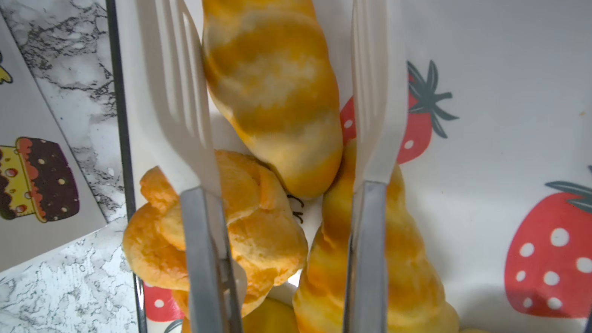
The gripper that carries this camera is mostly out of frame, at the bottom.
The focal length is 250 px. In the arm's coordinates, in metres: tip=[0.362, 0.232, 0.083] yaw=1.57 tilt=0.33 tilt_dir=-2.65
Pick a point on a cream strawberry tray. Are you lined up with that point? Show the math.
Cream strawberry tray: at (539, 51)
Going straight down, the gripper lands at: (305, 274)
Offset right in the picture ~ 0.109 m
Offset up in the picture ~ 0.105 m
Picture right, in the arm's axes = (cos(yaw), sin(yaw)) = (cos(1.57), sin(1.57)) = (0.001, 1.000)
Picture up, in the arm's axes = (-sin(yaw), cos(yaw)) = (-1.000, 0.001)
Move = offset right * picture right + offset up * picture up = 0.109 * (0.001, 1.000) + 0.105 * (-1.000, 0.001) = (-0.105, 0.109) m
New position = tip + move = (0.362, 0.232) + (-0.105, 0.109) = (0.257, 0.341) m
Distance to move = sqrt((-0.105)**2 + 0.109**2) = 0.151 m
Lined up (within 0.02 m)? 0.151 >= 0.02, so no
